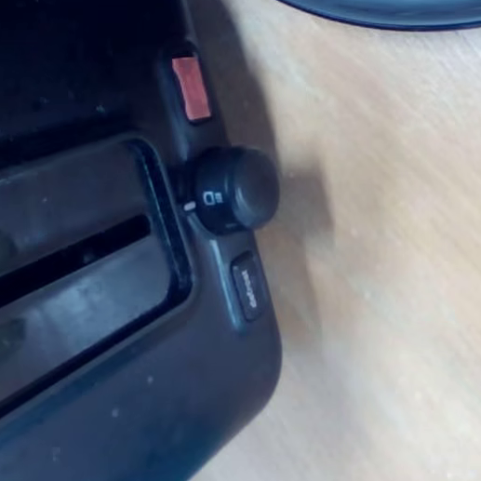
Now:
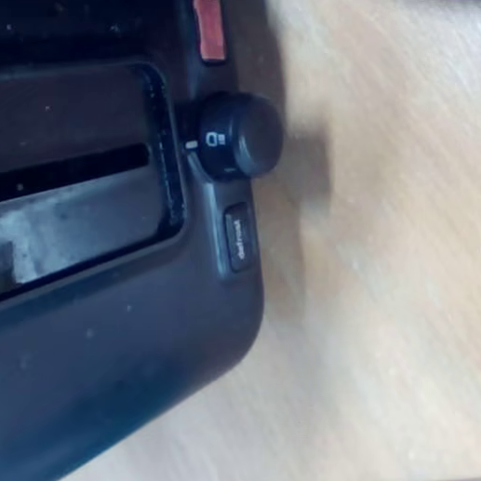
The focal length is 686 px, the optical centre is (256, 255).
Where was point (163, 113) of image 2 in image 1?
[158, 181]
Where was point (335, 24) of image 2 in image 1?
[314, 63]
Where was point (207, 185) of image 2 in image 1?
[211, 242]
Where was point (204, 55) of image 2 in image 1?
[190, 116]
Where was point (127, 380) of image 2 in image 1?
[158, 451]
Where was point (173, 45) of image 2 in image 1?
[158, 111]
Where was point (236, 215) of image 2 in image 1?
[243, 265]
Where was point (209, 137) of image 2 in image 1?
[206, 196]
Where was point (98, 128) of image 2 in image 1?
[96, 210]
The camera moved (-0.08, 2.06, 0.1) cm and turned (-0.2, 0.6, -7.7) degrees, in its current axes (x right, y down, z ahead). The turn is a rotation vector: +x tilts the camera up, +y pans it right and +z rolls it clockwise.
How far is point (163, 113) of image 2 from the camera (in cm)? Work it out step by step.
Match in image 1: (158, 181)
Lens distortion: small
Corrected for the turn = (158, 181) rotated by (0.2, -0.6, 7.7) degrees = (162, 166)
Parallax in y = 166 - 113 = 53 px
Pixels from centre = 166 - 255 = -89 px
Depth = (focal length × move down - pixels from centre × move ahead) / parallax = (686 × 2.06 - (-89) × 0.1) / 53 = (1413.16 - (-8.9)) / 53 = 1422.06 / 53 = 26.8 cm
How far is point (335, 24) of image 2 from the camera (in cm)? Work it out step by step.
Match in image 1: (314, 63)
Lens distortion: small
Corrected for the turn = (314, 63) rotated by (0.2, -0.6, 7.7) degrees = (332, 70)
Parallax in y = 70 - 24 = 46 px
Pixels from centre = 70 - 255 = -185 px
Depth = (focal length × move down - pixels from centre × move ahead) / parallax = (686 × 2.06 - (-185) × 0.1) / 46 = (1413.16 - (-18.5)) / 46 = 1431.66 / 46 = 31.1 cm
